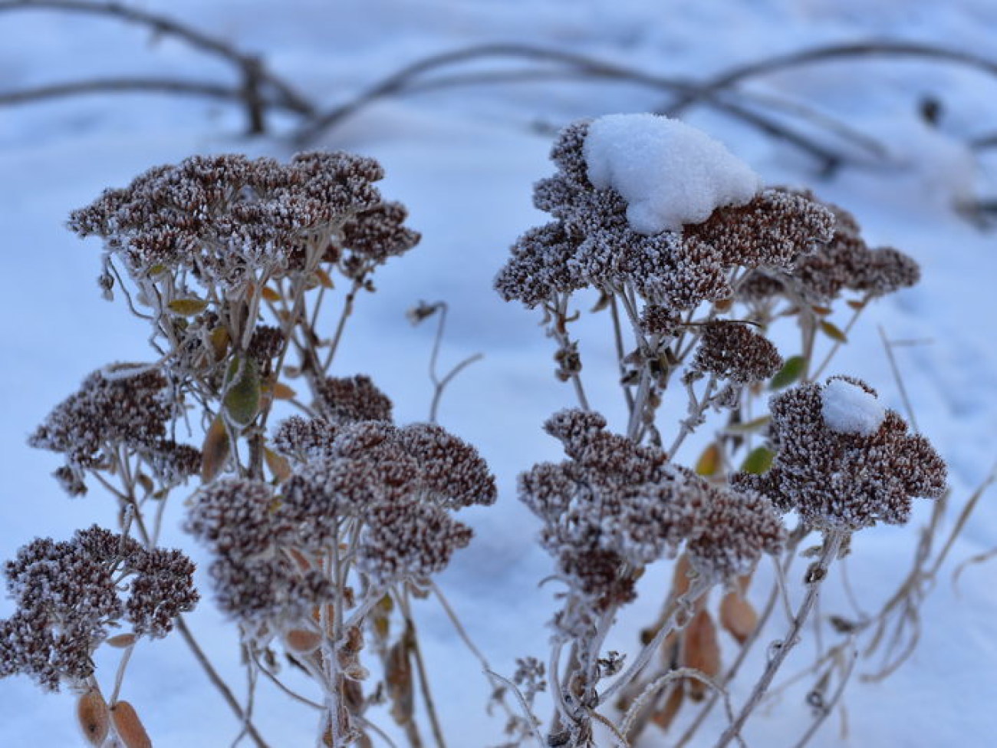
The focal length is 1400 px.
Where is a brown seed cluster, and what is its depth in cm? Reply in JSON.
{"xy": [248, 218], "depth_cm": 41.8}
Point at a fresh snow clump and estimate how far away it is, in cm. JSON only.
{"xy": [664, 170], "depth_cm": 42.4}
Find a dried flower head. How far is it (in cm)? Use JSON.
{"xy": [648, 256], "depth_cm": 41.3}
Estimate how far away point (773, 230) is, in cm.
43.0
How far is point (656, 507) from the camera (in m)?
0.363
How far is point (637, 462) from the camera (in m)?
0.386
